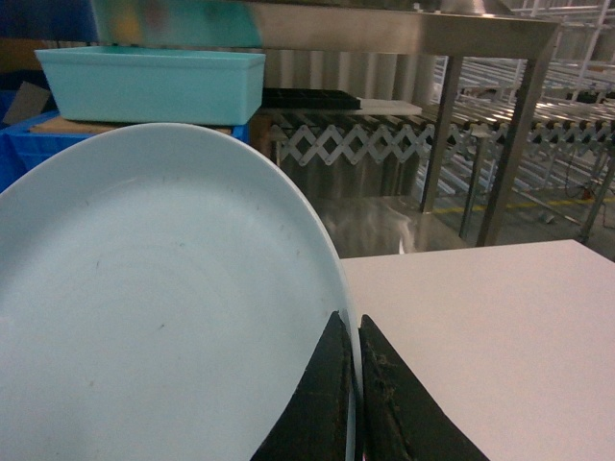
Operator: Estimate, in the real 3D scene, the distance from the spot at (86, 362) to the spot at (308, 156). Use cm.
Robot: 152.2 centimeters
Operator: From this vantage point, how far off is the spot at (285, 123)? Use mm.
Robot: 1592 millimeters
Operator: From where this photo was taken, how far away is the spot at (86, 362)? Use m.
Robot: 0.133 meters
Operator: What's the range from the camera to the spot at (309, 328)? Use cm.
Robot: 10.9 centimeters
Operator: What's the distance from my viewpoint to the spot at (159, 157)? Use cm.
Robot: 13.8 centimeters
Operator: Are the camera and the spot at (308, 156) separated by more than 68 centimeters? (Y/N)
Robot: Y
